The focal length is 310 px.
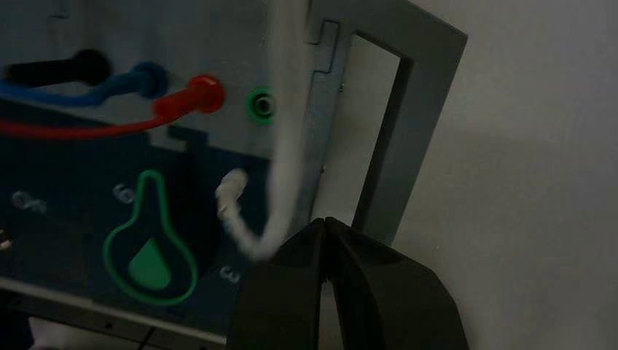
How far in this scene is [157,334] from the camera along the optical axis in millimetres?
448

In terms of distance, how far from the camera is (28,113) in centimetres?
12.9

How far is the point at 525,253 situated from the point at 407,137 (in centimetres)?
13.6

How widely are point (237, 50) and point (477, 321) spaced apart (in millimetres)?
226

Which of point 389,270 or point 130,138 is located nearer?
point 389,270

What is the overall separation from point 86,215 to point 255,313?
0.399 ft

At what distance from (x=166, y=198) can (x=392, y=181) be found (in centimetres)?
8.5

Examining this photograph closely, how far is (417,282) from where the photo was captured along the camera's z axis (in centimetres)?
7.7

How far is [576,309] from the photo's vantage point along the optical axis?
0.655 ft

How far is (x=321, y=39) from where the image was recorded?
100 millimetres

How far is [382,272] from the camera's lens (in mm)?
83

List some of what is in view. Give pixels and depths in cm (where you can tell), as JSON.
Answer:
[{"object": "white wire", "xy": [280, 146]}, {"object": "green knob", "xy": [149, 251], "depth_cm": 12.4}, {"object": "green socket", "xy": [261, 106], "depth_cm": 11.4}]

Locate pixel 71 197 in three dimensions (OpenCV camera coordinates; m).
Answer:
(-0.110, 0.012, 0.144)

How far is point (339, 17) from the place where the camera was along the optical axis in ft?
0.319

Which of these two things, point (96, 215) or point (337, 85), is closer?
point (337, 85)

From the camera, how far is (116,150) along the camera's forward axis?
0.131 m

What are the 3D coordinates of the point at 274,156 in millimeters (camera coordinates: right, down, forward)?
(-13, -6, 120)
